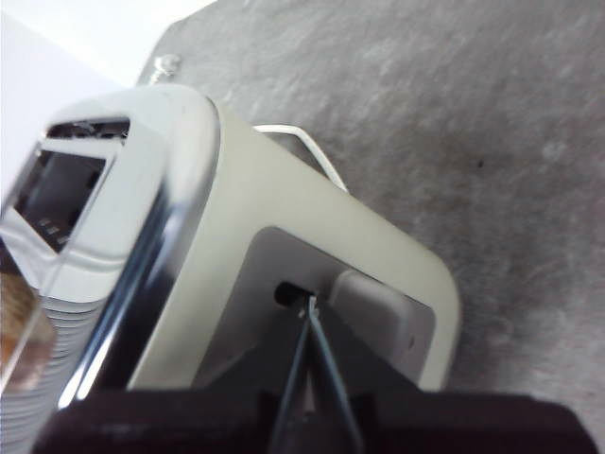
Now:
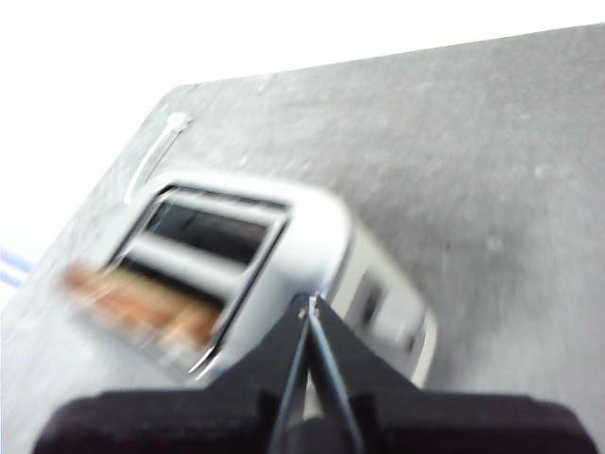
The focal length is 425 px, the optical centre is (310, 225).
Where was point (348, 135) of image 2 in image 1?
[342, 34]
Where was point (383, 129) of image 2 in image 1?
[385, 13]
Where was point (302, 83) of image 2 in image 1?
out of view
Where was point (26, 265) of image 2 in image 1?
hidden
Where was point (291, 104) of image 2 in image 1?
[278, 12]
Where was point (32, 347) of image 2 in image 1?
hidden
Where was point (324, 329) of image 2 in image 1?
on the gripper
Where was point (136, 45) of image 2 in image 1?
out of view
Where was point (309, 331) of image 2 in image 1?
on the gripper
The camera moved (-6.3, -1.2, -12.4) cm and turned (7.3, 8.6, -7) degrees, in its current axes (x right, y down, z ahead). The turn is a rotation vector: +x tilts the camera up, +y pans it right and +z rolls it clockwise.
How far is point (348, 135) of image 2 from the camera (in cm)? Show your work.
In image 1: (342, 34)
Lens distortion: small
Without the rotation = (342, 34) rotated by (-7.3, -8.6, 7) degrees = (297, 98)
Parallax in x = 297 − 348 = -51 px
Pixels from centre = 297 − 310 = -13 px
Depth = (focal length × move right − pixels from centre × move ahead) ÷ parallax = (425 × (-6.3) − (-13) × (-12.4)) ÷ (-51) = (-2677.5 − 161.2) ÷ (-51) = -2838.7 ÷ (-51) = 55.7 cm
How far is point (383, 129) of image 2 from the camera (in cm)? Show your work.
In image 1: (385, 13)
Lens distortion: small
Without the rotation = (385, 13) rotated by (-7.3, -8.6, 7) degrees = (339, 86)
Parallax in x = 339 − 383 = -44 px
Pixels from centre = 339 − 310 = 29 px
Depth = (focal length × move right − pixels from centre × move ahead) ÷ parallax = (425 × (-6.3) − 29 × (-12.4)) ÷ (-44) = (-2677.5 − (-359.6)) ÷ (-44) = -2317.9 ÷ (-44) = 52.7 cm
